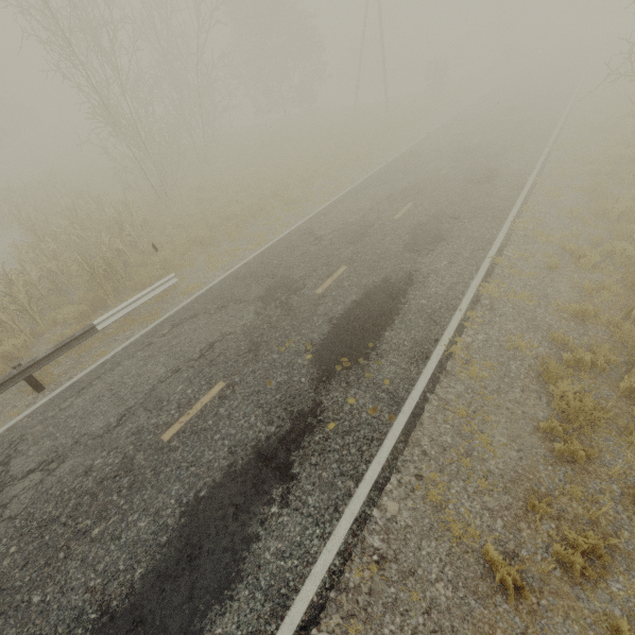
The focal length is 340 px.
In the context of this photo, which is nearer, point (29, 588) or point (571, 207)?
point (29, 588)

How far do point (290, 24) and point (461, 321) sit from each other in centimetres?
3381

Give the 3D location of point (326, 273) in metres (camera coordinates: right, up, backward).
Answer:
(0.28, 1.34, -10.18)

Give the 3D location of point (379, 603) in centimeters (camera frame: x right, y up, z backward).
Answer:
(80, -365, -441)

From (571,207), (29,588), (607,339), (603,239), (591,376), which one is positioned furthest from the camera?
(571,207)

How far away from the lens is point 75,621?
4573mm

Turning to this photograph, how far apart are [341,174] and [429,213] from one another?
25.1ft

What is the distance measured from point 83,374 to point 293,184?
1323 cm

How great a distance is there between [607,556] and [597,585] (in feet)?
1.33

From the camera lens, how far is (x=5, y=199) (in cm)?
2111

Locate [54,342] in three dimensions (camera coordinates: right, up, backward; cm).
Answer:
(-760, -71, -1007)

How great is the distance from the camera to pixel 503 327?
305 inches

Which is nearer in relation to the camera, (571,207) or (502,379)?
(502,379)

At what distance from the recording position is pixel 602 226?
10.3 m

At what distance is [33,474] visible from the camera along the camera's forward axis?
6416mm

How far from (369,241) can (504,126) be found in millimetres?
15789

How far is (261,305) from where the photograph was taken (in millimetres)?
9428

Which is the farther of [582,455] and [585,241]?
[585,241]

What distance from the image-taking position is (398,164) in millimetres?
17603

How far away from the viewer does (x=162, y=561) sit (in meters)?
4.96

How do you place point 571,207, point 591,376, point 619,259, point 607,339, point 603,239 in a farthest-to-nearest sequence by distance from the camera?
1. point 571,207
2. point 603,239
3. point 619,259
4. point 607,339
5. point 591,376
